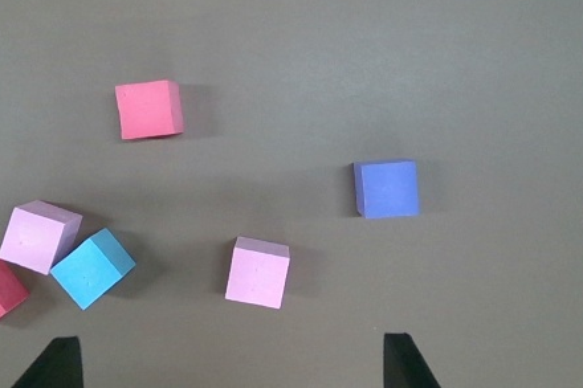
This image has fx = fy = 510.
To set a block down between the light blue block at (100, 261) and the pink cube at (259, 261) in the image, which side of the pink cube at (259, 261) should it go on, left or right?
Left.

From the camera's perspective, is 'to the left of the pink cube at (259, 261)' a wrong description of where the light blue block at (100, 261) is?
No.

